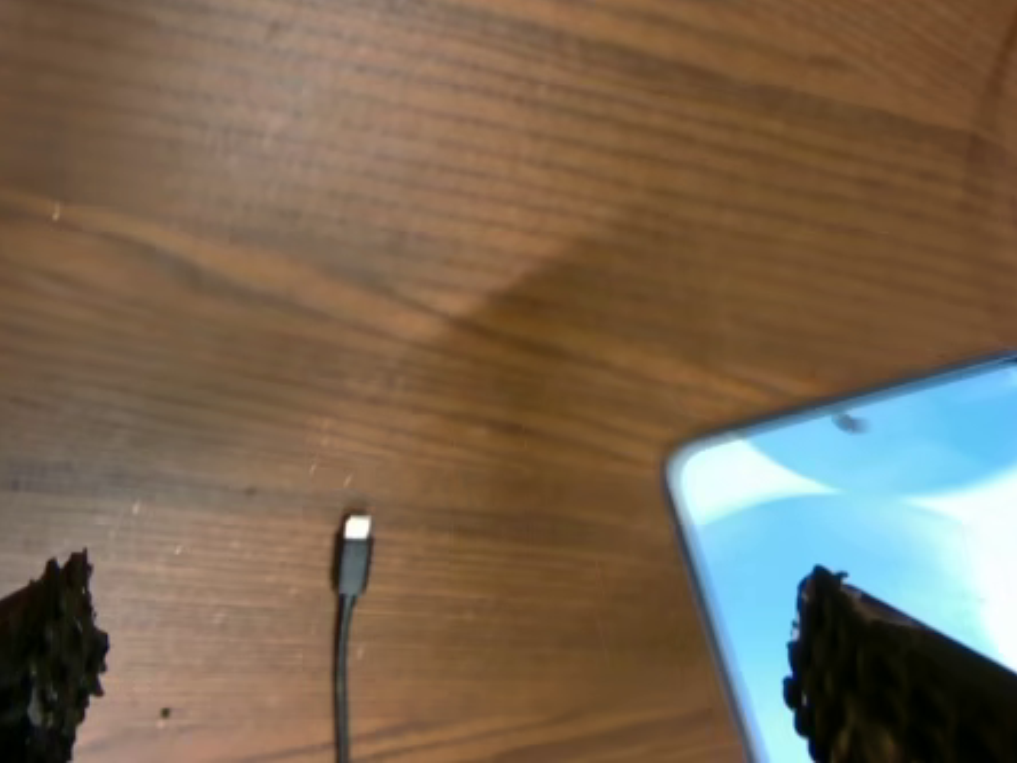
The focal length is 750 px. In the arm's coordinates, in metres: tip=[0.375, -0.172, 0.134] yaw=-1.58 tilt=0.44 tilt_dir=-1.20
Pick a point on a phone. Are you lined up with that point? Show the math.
Phone: at (931, 486)
Going straight down, the gripper lands at: (257, 334)
Error right in the image: about 0.317 m
Error up in the image: about -0.107 m
Image right, in the arm's axes = (cos(yaw), sin(yaw)) = (cos(-1.58), sin(-1.58)) = (-0.009, -1.000)
Image up, in the arm's axes = (-sin(yaw), cos(yaw)) = (1.000, -0.009)
Move = error right * image right + error up * image up = 0.317 * (-0.009, -1.000) + (-0.107) * (1.000, -0.009) = (-0.110, -0.316) m
Goal = tip + move = (0.375, -0.172) + (-0.110, -0.316) = (0.265, -0.488) m
Distance to move = sqrt((-0.110)^2 + (-0.316)^2) = 0.335 m
Lined up (within 0.02 m)? 0.335 >= 0.02, so no
